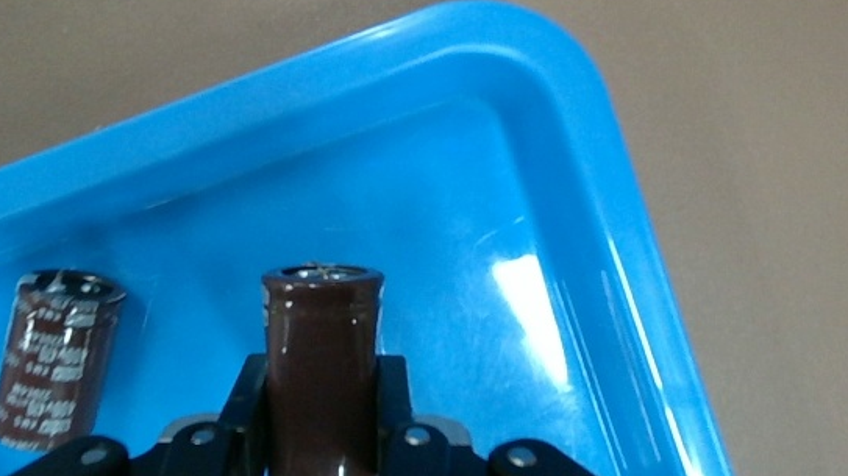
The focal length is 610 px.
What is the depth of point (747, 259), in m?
0.186
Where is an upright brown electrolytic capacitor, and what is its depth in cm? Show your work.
Position in the image: (324, 401)
Edge pixels: (269, 407), (375, 407)
Apparent size = 375 - 269 = 106 px
Real size ≈ 2.4 cm
Depth = focal length × real size / apparent size = 610 × 2.4 / 106 = 13.8 cm
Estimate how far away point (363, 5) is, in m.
0.185
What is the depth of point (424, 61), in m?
0.155
